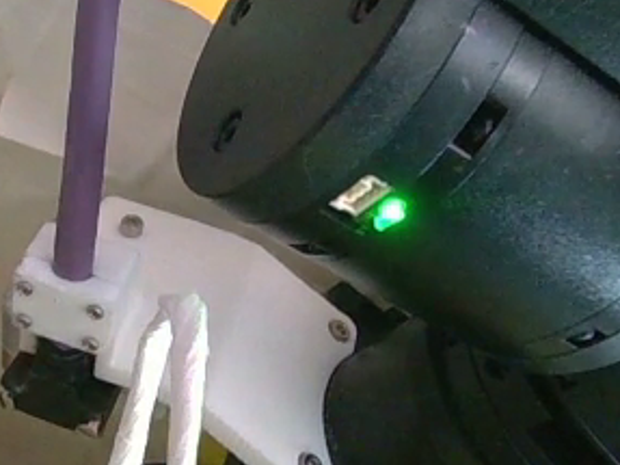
The direct distance between the surface at (569, 29) and the surface at (616, 152) works out to 0.7 inches.
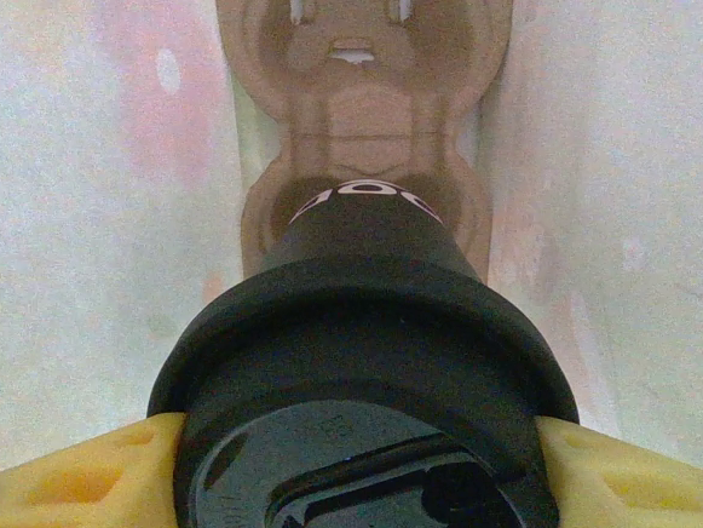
The direct distance between the surface at (450, 126) and the surface at (697, 526) works out to 5.9 inches.
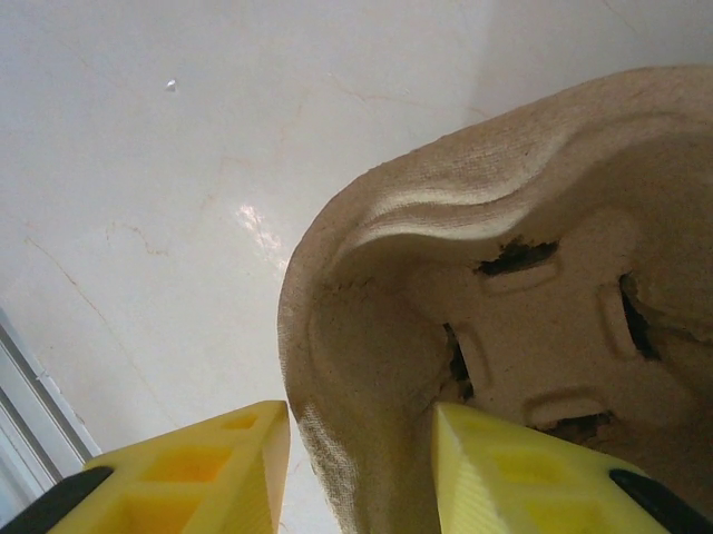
The direct distance between the surface at (167, 455) and the surface at (55, 305) works out to 7.9 inches.
